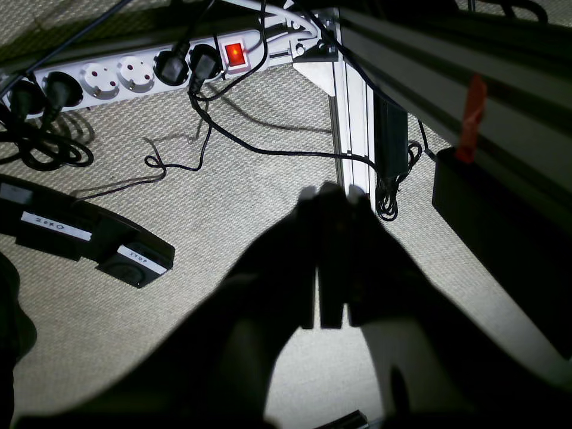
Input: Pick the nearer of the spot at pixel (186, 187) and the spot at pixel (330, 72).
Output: the spot at pixel (330, 72)
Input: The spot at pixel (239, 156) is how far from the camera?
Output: ~0.615 m
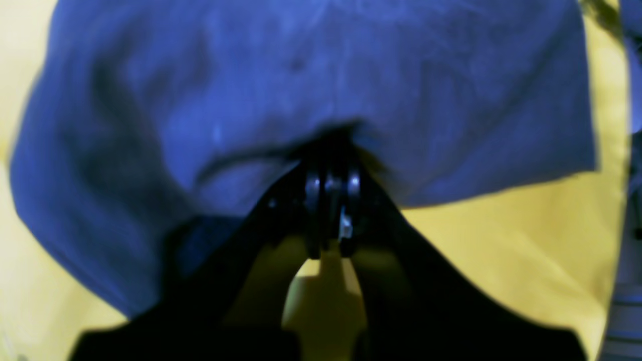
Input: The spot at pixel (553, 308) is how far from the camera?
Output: ~0.146 m
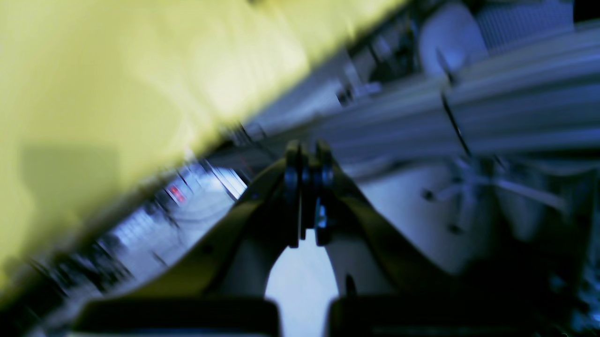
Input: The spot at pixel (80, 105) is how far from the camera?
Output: ~0.153 m
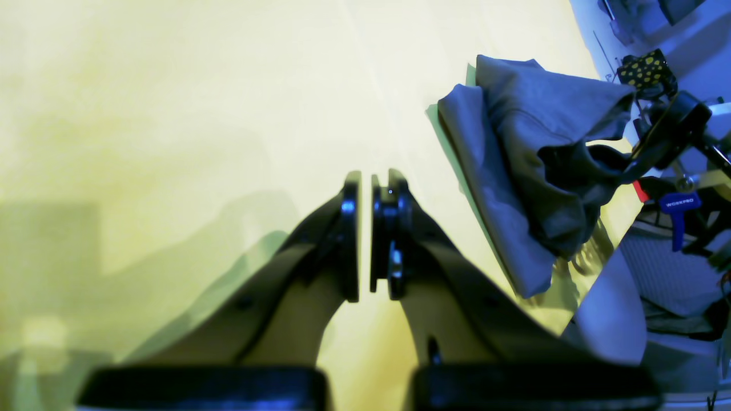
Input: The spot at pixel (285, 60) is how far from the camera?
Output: ~0.194 m
